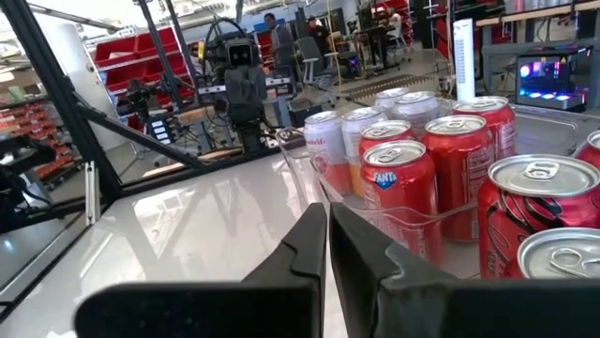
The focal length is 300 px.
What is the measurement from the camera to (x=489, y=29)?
10.066 ft

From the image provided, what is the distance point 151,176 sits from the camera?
2.427 ft

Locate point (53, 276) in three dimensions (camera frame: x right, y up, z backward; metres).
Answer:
(-0.365, -0.161, -0.449)

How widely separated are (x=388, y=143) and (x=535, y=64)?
10.489ft

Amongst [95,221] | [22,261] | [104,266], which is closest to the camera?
[104,266]

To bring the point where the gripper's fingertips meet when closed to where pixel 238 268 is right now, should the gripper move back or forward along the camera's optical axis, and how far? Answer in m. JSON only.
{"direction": "forward", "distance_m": 0.254}

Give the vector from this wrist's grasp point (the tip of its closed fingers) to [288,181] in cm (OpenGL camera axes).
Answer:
(-3.1, -0.6, -43.6)

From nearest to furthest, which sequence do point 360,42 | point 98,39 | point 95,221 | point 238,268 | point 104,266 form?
point 238,268, point 104,266, point 95,221, point 98,39, point 360,42

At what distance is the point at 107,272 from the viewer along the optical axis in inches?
16.46

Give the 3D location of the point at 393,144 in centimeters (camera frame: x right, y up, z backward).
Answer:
(8.6, 2.2, -28.1)

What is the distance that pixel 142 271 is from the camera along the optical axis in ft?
1.32

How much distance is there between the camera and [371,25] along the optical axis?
171.27 inches

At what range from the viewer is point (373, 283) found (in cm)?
6.4

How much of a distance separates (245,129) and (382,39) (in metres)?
4.15

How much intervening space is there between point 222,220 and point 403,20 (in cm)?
468.1

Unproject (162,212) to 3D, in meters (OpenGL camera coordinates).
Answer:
(-0.251, -0.082, -0.557)

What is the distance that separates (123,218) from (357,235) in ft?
2.02

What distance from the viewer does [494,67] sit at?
3.29 m

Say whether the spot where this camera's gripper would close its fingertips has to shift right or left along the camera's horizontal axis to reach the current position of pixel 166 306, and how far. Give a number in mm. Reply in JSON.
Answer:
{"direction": "left", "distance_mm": 26}

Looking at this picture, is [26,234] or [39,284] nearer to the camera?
[39,284]

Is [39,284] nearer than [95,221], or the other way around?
[39,284]

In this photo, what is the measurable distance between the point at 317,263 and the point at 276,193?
45.2cm

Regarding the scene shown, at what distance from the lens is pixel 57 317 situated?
0.36 m

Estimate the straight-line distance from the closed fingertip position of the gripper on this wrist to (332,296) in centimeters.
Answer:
21.1

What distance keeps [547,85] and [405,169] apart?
3211mm

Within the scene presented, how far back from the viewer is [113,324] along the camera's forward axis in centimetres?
3.7

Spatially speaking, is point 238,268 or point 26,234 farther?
point 26,234
